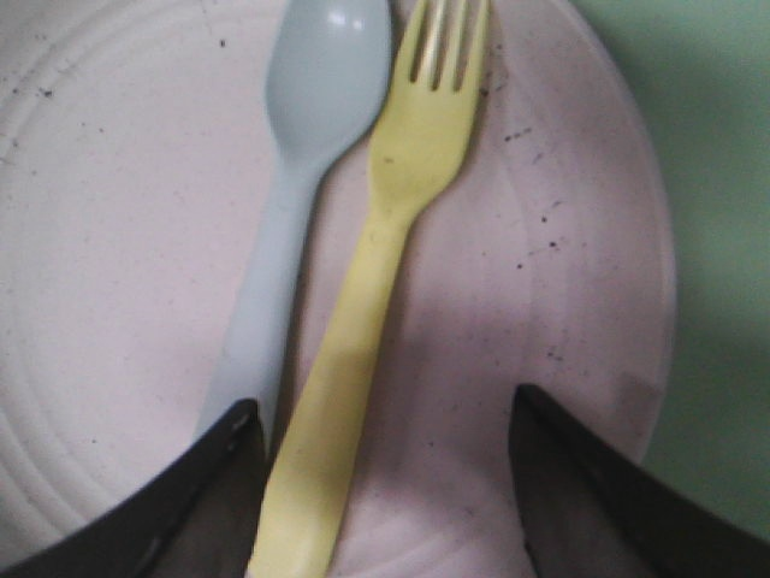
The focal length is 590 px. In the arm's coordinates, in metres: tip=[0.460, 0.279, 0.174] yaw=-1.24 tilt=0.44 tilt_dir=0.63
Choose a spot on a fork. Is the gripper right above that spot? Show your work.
Fork: pixel (421, 135)
Where the gripper would land: (416, 405)
Error right in the picture ≈ 0.004 m
Error up in the picture ≈ 0.068 m
Picture right, in the arm's axes = (cos(yaw), sin(yaw)) = (cos(-1.24), sin(-1.24)) = (0.325, -0.946)
Picture up, in the arm's axes = (-sin(yaw), cos(yaw)) = (0.946, 0.325)
Move = error right × picture right + error up × picture up = 0.004 × (0.325, -0.946) + 0.068 × (0.946, 0.325) = (0.066, 0.018) m
Goal = tip + move = (0.460, 0.279) + (0.066, 0.018) = (0.526, 0.297) m
Distance to move = √(0.066² + 0.018²) = 0.068 m
Lined up (within 0.02 m)? 0.068 ≥ 0.02, so no
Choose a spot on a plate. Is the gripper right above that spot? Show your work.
Plate: pixel (535, 279)
Where the gripper would land: (416, 405)
Error right in the picture ≈ 0.032 m
Error up in the picture ≈ 0.031 m
Picture right, in the arm's axes = (cos(yaw), sin(yaw)) = (cos(-1.24), sin(-1.24)) = (0.325, -0.946)
Picture up, in the arm's axes = (-sin(yaw), cos(yaw)) = (0.946, 0.325)
Move = error right × picture right + error up × picture up = 0.032 × (0.325, -0.946) + 0.031 × (0.946, 0.325) = (0.040, -0.020) m
Goal = tip + move = (0.460, 0.279) + (0.040, -0.020) = (0.500, 0.259) m
Distance to move = √(0.040² + (-0.020)²) = 0.045 m
Lined up (within 0.02 m)? 0.045 ≥ 0.02, so no
